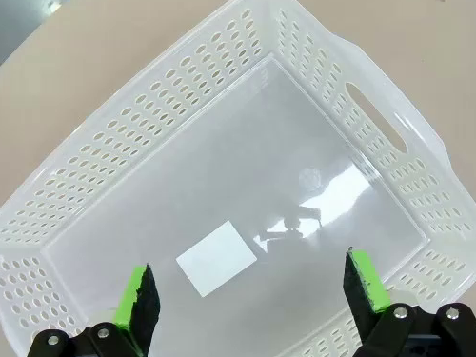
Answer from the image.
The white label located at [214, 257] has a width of 4 cm.
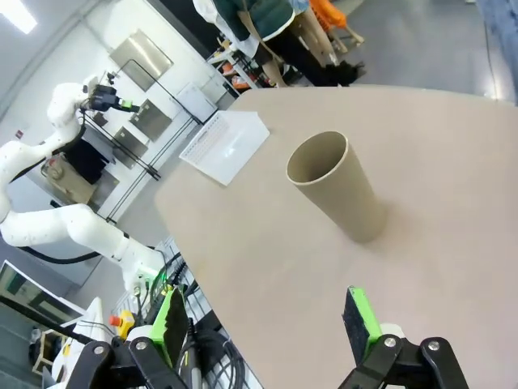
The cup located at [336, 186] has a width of 7 cm.
